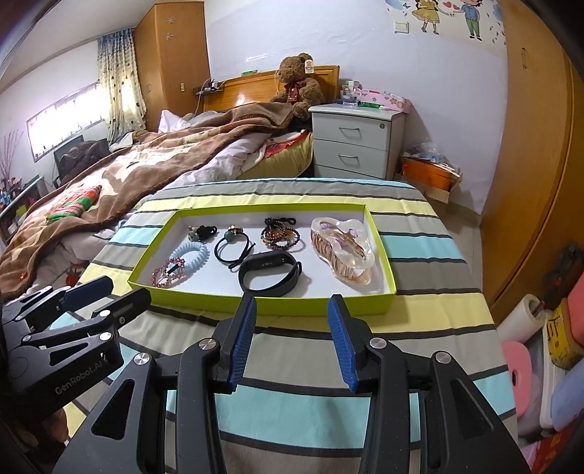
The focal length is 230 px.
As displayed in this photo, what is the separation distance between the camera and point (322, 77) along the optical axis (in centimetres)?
110.4

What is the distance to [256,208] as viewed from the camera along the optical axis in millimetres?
302

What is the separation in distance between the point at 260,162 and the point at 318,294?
789 mm

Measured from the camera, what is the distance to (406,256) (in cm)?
25.1

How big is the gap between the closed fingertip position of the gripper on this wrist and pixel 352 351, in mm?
60

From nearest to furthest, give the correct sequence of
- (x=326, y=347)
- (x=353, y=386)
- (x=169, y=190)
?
(x=353, y=386)
(x=326, y=347)
(x=169, y=190)

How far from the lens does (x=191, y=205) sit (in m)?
0.383

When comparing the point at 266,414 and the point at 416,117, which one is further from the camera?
the point at 416,117

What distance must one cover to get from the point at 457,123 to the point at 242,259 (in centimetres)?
136.6

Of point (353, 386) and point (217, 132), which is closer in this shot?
point (353, 386)

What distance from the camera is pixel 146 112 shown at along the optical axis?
185.0cm

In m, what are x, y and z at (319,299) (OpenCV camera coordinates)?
(0.023, 0.044, 0.178)

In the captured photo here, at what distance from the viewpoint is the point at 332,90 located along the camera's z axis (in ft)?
3.679

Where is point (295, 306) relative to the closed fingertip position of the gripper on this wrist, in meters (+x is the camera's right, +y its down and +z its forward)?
(0.003, 0.016, 0.057)

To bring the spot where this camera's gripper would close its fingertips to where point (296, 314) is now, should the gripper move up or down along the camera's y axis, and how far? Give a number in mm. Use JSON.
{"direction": "down", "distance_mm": 26}

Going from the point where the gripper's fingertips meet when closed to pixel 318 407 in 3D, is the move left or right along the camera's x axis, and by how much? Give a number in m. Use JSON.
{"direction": "right", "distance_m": 0.020}

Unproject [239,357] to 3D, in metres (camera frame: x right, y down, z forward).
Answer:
(-0.020, 0.044, 0.078)

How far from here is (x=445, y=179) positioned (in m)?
0.931

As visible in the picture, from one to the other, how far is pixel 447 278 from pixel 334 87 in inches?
52.88

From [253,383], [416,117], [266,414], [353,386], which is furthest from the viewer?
[416,117]

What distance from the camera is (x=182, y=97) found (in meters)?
1.639

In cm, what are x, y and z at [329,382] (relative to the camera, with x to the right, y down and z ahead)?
(3.1, 10.9, 15.1)

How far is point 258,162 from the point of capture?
2.894 feet

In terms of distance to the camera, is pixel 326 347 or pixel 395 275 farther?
pixel 395 275

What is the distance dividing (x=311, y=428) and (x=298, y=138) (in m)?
1.132

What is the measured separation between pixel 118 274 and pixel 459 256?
48.1cm

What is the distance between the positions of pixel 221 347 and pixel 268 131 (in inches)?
41.97
